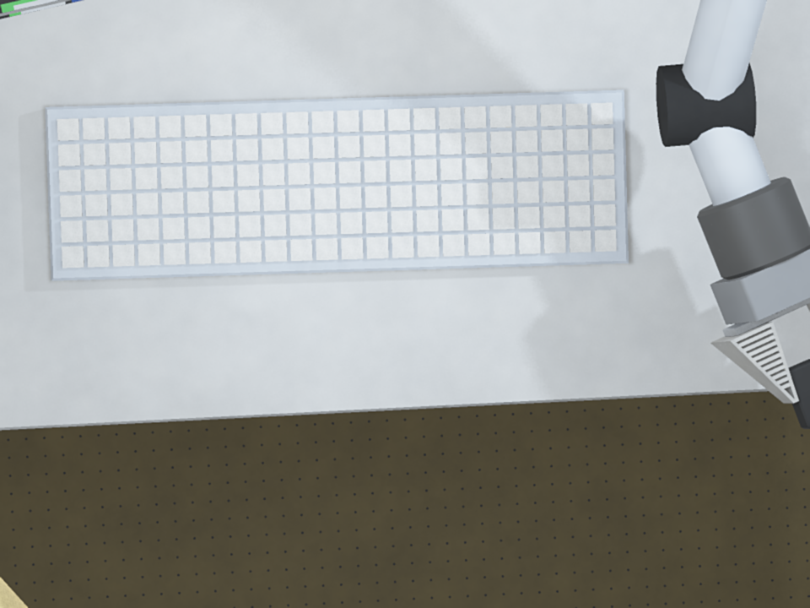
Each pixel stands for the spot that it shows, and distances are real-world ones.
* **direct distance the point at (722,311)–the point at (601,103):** 0.19 m
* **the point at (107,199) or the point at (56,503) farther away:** The point at (56,503)
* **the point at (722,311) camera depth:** 1.58 m
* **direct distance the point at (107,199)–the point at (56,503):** 0.90 m
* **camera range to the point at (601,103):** 1.64 m
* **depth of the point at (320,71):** 1.66 m
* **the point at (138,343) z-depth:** 1.66 m
